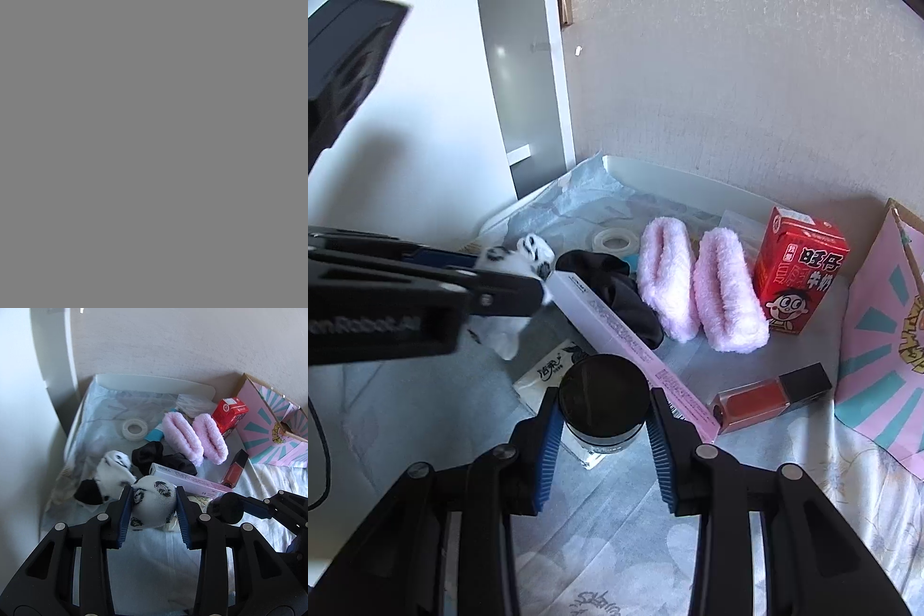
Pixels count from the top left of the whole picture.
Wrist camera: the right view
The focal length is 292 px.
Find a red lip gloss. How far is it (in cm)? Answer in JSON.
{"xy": [769, 399], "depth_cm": 14.4}
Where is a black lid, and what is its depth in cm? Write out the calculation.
Location: (603, 399)
Opposite edges: (565, 423), (647, 382)
Span in the image = sqrt((647 - 565)^2 + (423 - 382)^2) = 92 px
True span ≈ 3.5 cm
Depth = focal length * true span / span in the image = 292 * 3.5 / 92 = 11.1 cm
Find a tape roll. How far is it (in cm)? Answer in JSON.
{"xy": [616, 242], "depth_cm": 26.6}
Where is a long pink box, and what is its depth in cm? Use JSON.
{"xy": [623, 346], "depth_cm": 14.7}
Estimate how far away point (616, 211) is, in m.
0.296
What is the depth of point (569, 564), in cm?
11.3
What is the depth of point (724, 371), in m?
0.182
